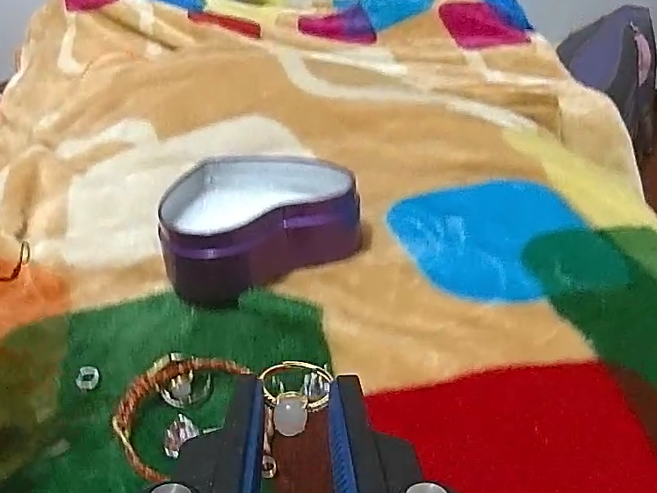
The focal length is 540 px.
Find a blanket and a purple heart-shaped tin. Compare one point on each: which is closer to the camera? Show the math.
Blanket: pixel (565, 370), depth ≈ 18.3 cm
Purple heart-shaped tin: pixel (277, 223), depth ≈ 24.6 cm
Comparison: 18.3 < 24.6
Answer: blanket
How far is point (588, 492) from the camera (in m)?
0.145
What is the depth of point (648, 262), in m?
0.237
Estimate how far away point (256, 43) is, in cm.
66.7
